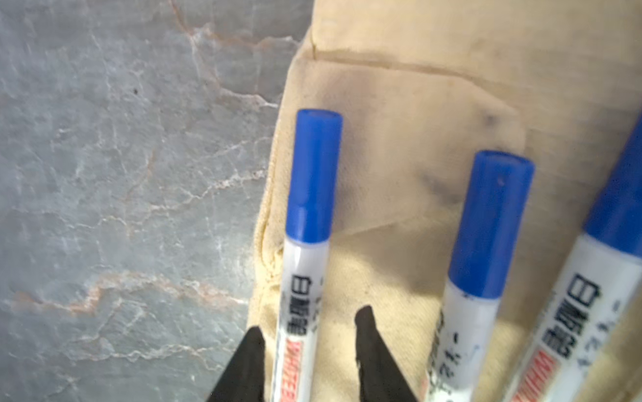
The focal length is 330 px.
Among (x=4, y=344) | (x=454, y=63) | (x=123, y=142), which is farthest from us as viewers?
(x=4, y=344)

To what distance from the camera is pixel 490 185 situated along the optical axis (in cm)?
8.3

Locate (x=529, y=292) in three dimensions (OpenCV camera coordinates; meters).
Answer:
(0.062, 0.025, 0.104)

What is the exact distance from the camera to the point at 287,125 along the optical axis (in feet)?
0.341

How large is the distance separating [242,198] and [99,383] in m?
0.150

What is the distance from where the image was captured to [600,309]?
0.282 feet

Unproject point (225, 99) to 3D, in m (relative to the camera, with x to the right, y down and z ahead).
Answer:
(-0.036, -0.036, 0.119)

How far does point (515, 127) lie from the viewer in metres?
0.087

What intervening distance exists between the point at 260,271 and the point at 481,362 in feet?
0.243

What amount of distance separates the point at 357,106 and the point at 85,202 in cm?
14.4

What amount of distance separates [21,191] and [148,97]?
0.347ft

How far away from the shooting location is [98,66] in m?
0.133

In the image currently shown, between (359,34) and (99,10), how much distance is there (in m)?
0.112

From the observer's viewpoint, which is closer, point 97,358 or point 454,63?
point 454,63

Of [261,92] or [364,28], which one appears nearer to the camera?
[364,28]

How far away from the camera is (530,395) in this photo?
0.326 ft

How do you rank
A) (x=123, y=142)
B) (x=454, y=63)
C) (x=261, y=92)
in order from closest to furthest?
(x=454, y=63), (x=261, y=92), (x=123, y=142)

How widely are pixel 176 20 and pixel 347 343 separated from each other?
128mm

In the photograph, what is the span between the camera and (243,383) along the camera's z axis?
0.073m

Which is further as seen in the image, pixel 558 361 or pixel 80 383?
pixel 80 383

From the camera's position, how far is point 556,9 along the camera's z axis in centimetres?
7.6

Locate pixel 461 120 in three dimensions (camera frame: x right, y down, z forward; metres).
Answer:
(0.039, -0.021, 0.090)

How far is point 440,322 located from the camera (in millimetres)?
102
